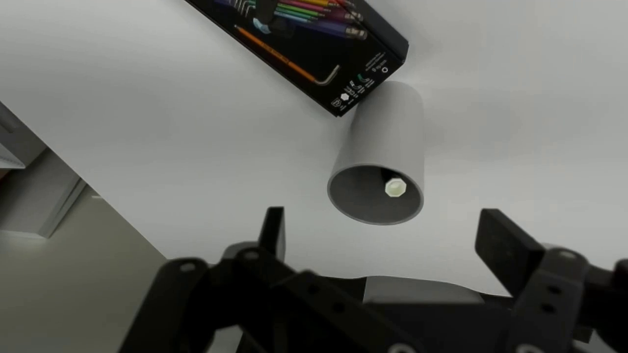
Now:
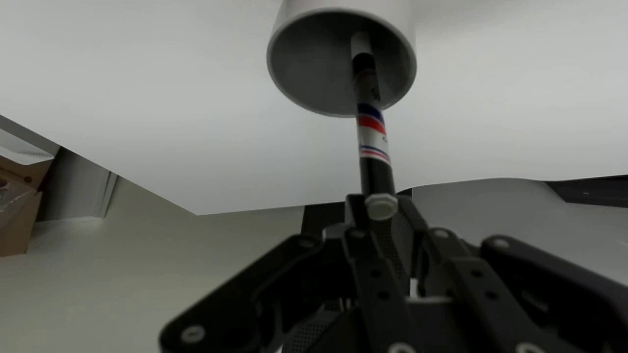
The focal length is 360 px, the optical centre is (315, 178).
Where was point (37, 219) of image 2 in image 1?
out of view
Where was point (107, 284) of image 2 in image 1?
[29, 310]
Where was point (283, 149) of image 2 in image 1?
hidden
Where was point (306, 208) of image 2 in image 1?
hidden
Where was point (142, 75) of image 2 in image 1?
[192, 140]
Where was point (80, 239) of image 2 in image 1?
[13, 254]
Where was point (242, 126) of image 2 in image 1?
[255, 197]
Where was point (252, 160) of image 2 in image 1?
[249, 224]
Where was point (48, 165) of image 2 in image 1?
[7, 171]
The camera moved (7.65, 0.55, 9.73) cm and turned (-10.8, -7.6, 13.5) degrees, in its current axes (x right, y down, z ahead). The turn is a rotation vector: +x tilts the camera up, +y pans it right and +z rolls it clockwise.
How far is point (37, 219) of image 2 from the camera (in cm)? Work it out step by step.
Match in image 1: out of view, so can't triangulate
Depth ≈ 172.9 cm
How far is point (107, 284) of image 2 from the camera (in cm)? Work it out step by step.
Match in image 1: (29, 310)
Lens distortion: small
Corrected for the turn = (29, 310) rotated by (10.8, 7.6, -13.5) degrees = (138, 279)
Shift in x = 138 − 107 = 31 px
Pixels from centre = 138 − 315 = -177 px
Depth = (focal length × move right − pixels from centre × move ahead) / shift = (360 × 7.65 − (-177) × 9.73) / 31 = (2754 − (-1722.21)) / 31 = 4476.21 / 31 = 144.4 cm
